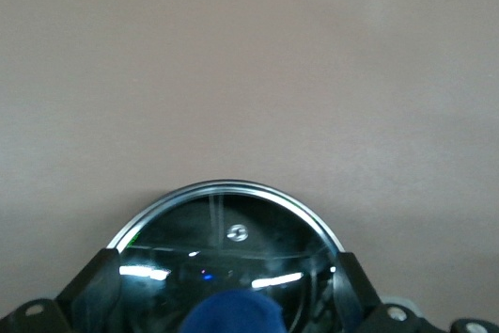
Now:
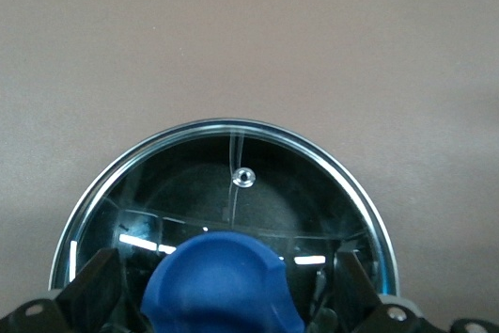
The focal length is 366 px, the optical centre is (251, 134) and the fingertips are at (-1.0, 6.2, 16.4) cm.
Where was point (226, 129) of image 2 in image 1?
[220, 188]
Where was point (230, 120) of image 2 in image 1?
[223, 180]
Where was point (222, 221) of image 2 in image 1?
[208, 247]
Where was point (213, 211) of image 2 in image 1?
[200, 239]
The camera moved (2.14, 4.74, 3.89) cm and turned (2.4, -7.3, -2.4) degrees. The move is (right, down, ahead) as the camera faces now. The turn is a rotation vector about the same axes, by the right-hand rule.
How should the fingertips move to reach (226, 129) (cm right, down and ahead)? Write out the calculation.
In image 1: (220, 188)
Lens distortion: small
Corrected for the turn = (220, 188) rotated by (-2.4, 7.3, 2.4) degrees = (264, 203)
Shift in y = 203 - 129 = 74 px
Pixels from centre = 203 - 134 = 69 px
Depth = (focal length * move down - pixels from centre * move ahead) / shift = (366 * 4.74 - 69 * 3.89) / 74 = (1734.84 - 268.41) / 74 = 1466.43 / 74 = 19.8 cm
Right of the camera = (x - centre x) * depth / focal length = (226 - 251) * 19.8 / 366 = -1.4 cm
Down from the camera = (y - centre y) * depth / focal length = (129 - 134) * 19.8 / 366 = -0.3 cm
From the fingertips = (right, down, depth) - fingertips = (-1.4, -0.3, 19.8) - (-1.0, 6.2, 16.4) = (-0.4, -6.5, 3.4) cm
Between the fingers? no
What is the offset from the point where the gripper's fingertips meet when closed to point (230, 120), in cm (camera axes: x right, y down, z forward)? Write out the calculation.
In image 1: (223, 180)
Lens distortion: small
Corrected for the turn = (223, 180) rotated by (-2.4, 7.3, 2.4) degrees = (267, 195)
Shift in y = 195 - 120 = 75 px
Pixels from centre = 195 - 134 = 61 px
Depth = (focal length * move down - pixels from centre * move ahead) / shift = (366 * 4.74 - 61 * 3.89) / 75 = (1734.84 - 237.29) / 75 = 1497.55 / 75 = 20.0 cm
Right of the camera = (x - centre x) * depth / focal length = (230 - 251) * 20.0 / 366 = -1.1 cm
Down from the camera = (y - centre y) * depth / focal length = (120 - 134) * 20.0 / 366 = -0.8 cm
From the fingertips = (right, down, depth) - fingertips = (-1.1, -0.8, 20.0) - (-1.0, 6.2, 16.4) = (-0.1, -7.0, 3.6) cm
Between the fingers? no
